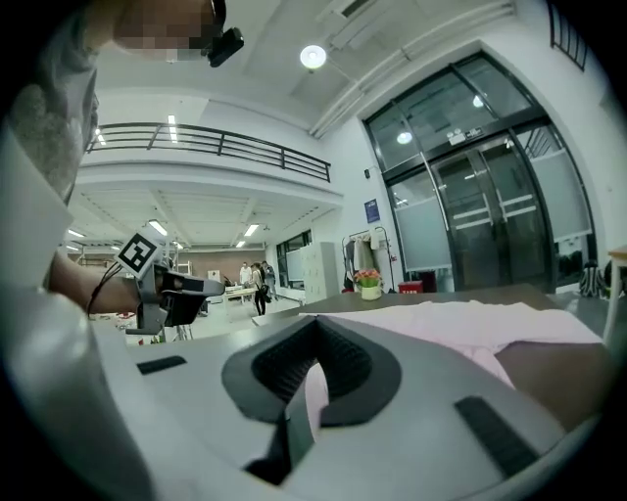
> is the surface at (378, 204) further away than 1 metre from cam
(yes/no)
yes
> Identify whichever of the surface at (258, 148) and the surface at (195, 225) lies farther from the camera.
the surface at (195, 225)
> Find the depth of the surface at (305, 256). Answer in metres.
3.99 metres
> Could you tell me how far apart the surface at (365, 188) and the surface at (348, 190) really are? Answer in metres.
0.50 metres
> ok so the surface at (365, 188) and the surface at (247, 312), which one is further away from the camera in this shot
the surface at (247, 312)
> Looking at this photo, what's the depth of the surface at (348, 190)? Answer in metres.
3.31 metres
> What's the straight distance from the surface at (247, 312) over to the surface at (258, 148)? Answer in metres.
4.59 metres
